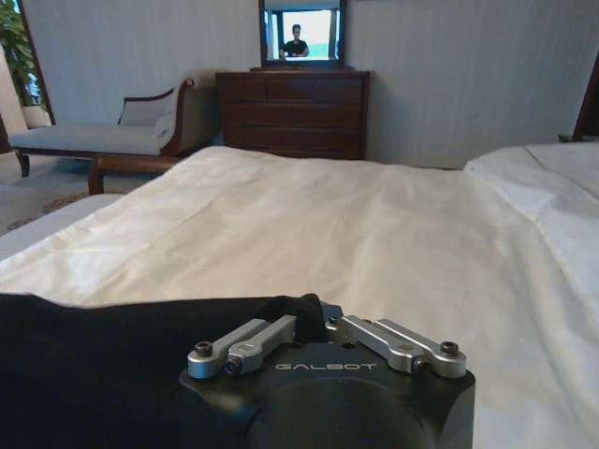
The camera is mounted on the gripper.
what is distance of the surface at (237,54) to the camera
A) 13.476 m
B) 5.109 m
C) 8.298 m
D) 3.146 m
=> D) 3.146 m
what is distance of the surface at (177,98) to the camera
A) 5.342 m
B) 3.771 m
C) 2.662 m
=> C) 2.662 m
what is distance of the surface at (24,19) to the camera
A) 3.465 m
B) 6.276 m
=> A) 3.465 m
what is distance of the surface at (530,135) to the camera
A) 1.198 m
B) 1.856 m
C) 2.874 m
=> C) 2.874 m
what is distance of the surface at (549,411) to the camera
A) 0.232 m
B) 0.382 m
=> B) 0.382 m
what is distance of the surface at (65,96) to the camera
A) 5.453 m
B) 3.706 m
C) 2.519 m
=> B) 3.706 m
